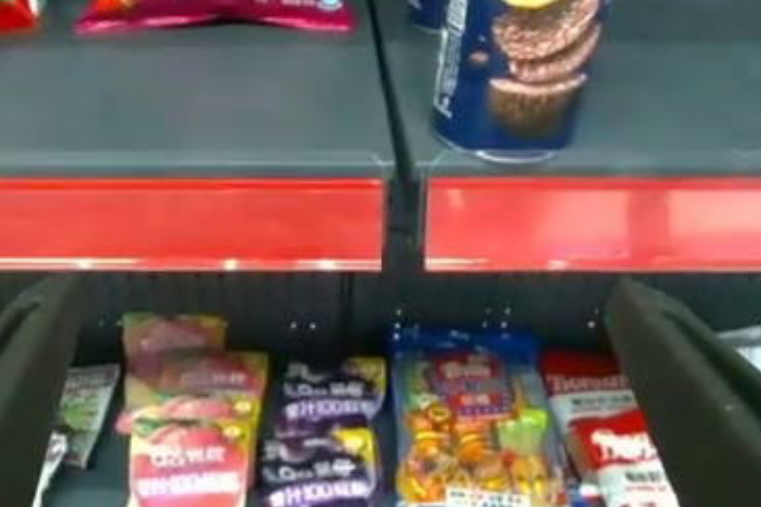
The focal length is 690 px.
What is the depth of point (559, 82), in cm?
28.0
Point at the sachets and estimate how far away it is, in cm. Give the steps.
Pixel: (322, 466)
Opposite edges: (259, 473), (376, 473)
Size in the image = 376 - 259 = 117 px
Physical size ≈ 10.8 cm
Depth = focal length * physical size / size in the image = 690 * 10.8 / 117 = 63.7 cm
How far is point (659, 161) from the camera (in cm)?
29.7
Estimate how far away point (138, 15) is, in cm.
41.6
